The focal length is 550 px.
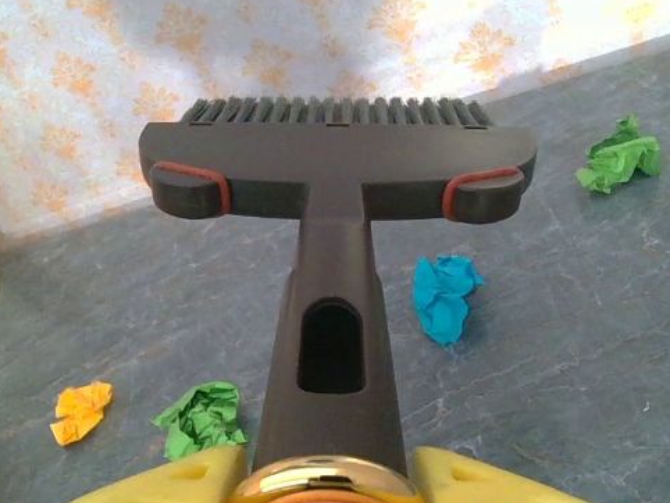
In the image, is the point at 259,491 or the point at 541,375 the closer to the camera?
the point at 259,491

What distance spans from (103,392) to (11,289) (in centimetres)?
31.1

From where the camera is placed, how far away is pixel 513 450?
0.271m

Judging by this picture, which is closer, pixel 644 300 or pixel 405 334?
pixel 644 300

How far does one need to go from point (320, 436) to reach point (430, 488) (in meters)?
0.018

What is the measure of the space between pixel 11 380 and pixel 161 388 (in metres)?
0.187

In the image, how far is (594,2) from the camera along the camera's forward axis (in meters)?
0.519

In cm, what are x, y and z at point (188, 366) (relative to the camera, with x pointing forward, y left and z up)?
(41.4, 11.3, -8.8)

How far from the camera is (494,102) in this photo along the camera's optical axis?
1.781 ft

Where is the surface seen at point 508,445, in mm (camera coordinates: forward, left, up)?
(275, -89, -99)

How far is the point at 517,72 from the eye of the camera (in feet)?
1.855

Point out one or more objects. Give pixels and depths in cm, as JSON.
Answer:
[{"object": "brush", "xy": [332, 164], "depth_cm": 18.0}]

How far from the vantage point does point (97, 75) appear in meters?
0.609

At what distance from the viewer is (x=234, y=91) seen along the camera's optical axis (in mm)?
607

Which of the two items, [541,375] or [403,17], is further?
[403,17]

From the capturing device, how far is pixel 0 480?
1.298 feet

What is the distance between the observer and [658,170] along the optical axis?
380 millimetres

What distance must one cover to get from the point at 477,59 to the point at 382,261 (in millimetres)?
271
